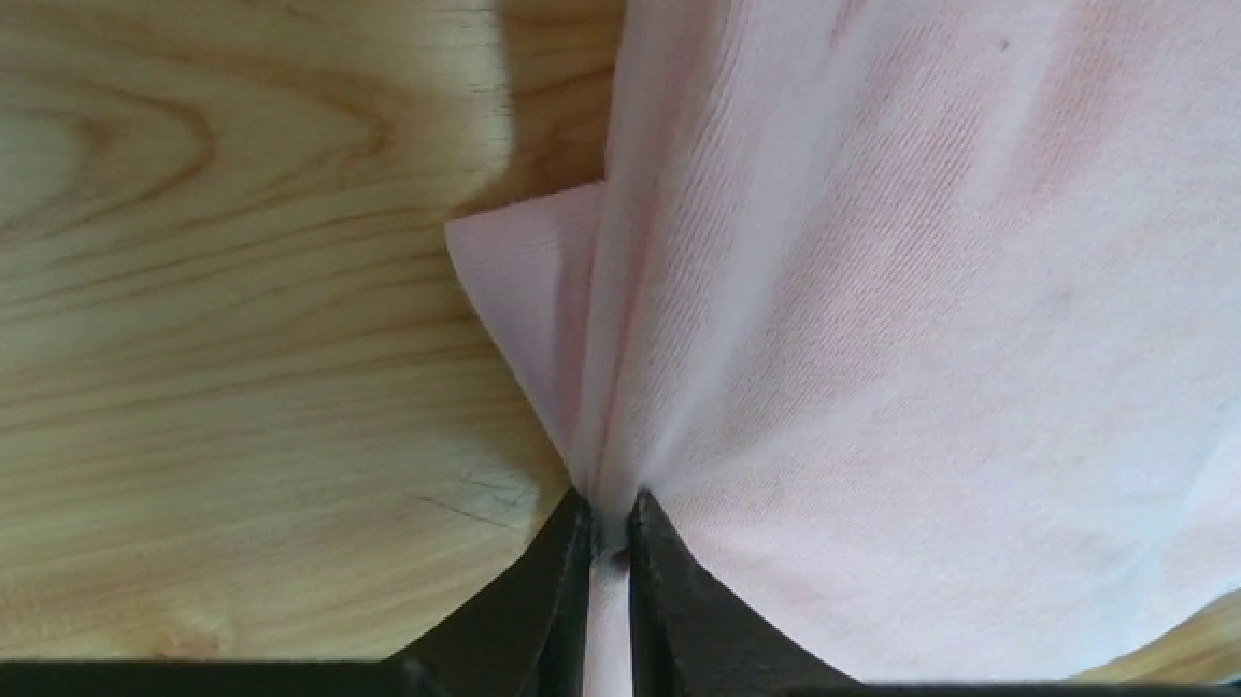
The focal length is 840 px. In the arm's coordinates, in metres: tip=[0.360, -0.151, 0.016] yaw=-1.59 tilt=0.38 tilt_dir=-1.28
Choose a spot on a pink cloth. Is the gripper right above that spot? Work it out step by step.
Pink cloth: at (913, 295)
Spot straight below the gripper: (599, 493)
Error right in the picture ≈ 0.050 m
Error up in the picture ≈ 0.037 m
Picture right, in the arm's axes = (cos(yaw), sin(yaw)) = (cos(-1.59), sin(-1.59)) = (-0.019, -1.000)
Picture up, in the arm's axes = (-sin(yaw), cos(yaw)) = (1.000, -0.019)
Move = error right × picture right + error up × picture up = 0.050 × (-0.019, -1.000) + 0.037 × (1.000, -0.019) = (0.036, -0.051) m
Target = tip + move = (0.360, -0.151) + (0.036, -0.051) = (0.396, -0.202) m
Distance to move = √(0.036² + (-0.051)²) = 0.062 m
Lined up (within 0.02 m)? 0.062 ≥ 0.02, so no
